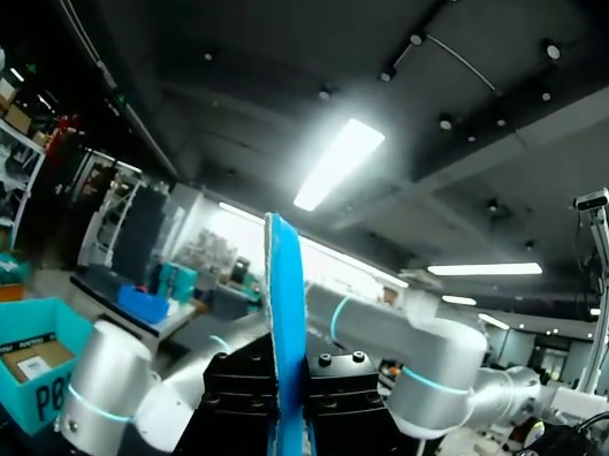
What's the depth of the spot at x=417, y=143 in this frame? I need it in feet. 7.7 feet
What's the depth of the spot at x=127, y=387 in this frame? I need it in feet. 0.6 feet
What's the depth of the spot at x=404, y=123 in this frame? I need it in feet. 7.3 feet
